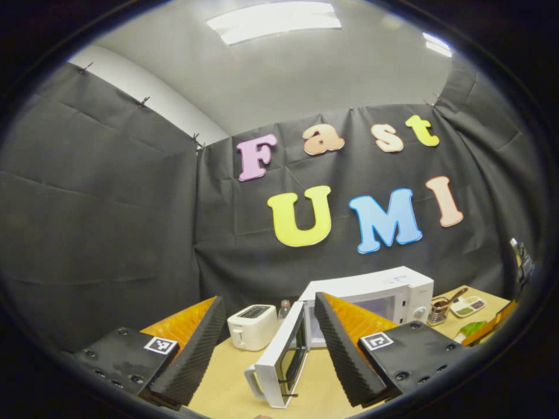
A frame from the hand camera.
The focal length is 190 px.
What's the camera's distance to the spot at pixel (x=404, y=293)? 41.3cm
Check which of the spot at pixel (x=224, y=101) and the spot at pixel (x=375, y=195) is farther from the camera. the spot at pixel (x=224, y=101)
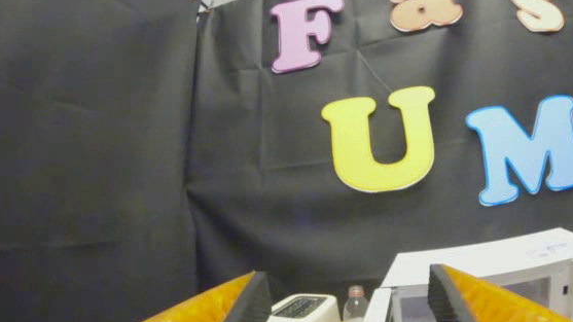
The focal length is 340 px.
What's the camera's distance to the spot at pixel (x=453, y=285)? 11.7cm
Check which of the spot at pixel (x=165, y=238) and the spot at pixel (x=503, y=215) is farther from the camera. the spot at pixel (x=165, y=238)
